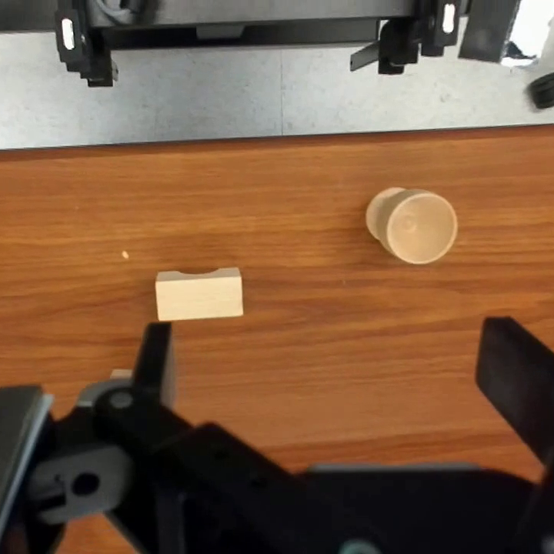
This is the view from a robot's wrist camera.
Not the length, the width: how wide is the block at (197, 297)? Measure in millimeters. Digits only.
32
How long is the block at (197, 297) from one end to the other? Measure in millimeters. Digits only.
59
